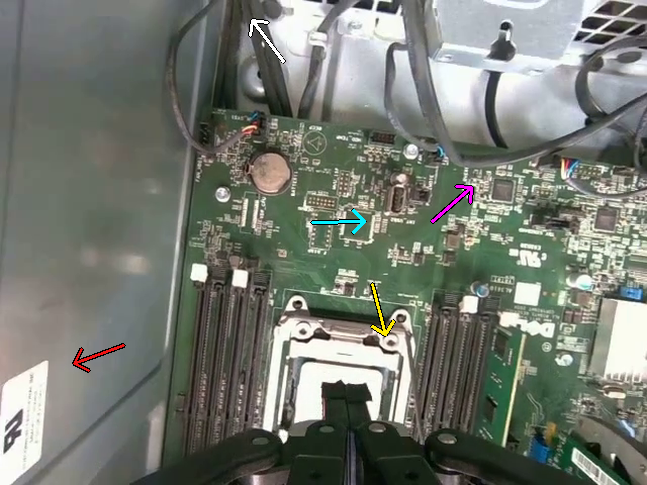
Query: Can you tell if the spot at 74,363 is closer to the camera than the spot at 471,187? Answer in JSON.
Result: {"estimate": true}
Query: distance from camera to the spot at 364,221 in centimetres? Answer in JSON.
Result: {"estimate_cm": 21.5}
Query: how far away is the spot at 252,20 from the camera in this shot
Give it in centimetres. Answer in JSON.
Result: {"estimate_cm": 21.2}
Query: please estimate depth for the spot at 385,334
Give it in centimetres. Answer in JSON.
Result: {"estimate_cm": 21.3}
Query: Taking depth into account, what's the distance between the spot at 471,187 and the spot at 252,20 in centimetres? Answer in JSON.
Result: {"estimate_cm": 14.8}
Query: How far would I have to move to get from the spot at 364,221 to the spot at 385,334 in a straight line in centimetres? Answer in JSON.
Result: {"estimate_cm": 6.1}
